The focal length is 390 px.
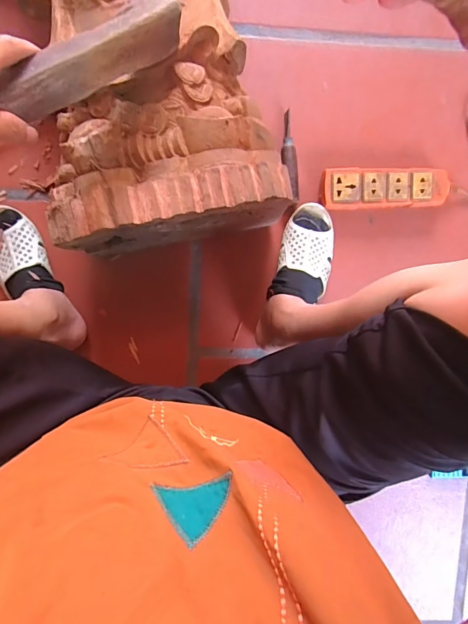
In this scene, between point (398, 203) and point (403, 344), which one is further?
point (398, 203)

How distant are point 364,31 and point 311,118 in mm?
152

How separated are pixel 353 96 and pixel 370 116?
42 millimetres

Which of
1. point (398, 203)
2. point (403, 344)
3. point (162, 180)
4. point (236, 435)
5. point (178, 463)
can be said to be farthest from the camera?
point (398, 203)

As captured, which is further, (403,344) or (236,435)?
(236,435)

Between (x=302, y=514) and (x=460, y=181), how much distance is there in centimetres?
63.0

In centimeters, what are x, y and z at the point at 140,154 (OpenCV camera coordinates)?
(-10.2, -17.2, 42.8)

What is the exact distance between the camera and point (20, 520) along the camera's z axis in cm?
23.2

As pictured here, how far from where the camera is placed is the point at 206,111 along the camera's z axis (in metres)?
0.436

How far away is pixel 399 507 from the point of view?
0.706 m

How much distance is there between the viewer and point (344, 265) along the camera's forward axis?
0.692 m

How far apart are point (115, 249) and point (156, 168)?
0.622 ft

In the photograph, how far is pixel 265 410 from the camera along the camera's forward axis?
394mm

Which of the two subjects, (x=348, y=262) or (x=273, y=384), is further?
(x=348, y=262)

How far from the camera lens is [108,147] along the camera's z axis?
0.433 m

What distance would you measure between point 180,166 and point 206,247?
218mm

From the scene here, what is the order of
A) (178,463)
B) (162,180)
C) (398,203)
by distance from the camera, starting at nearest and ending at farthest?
(178,463) < (162,180) < (398,203)

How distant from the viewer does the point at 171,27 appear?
15.66 inches

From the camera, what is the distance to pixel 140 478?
0.297m

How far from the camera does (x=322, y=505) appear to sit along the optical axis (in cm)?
29.1

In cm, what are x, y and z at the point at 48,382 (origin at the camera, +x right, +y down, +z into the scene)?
(-18.5, 7.0, 39.1)

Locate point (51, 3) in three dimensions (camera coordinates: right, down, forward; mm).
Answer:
(-216, -366, 464)

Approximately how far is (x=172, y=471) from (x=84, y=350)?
40.7 centimetres
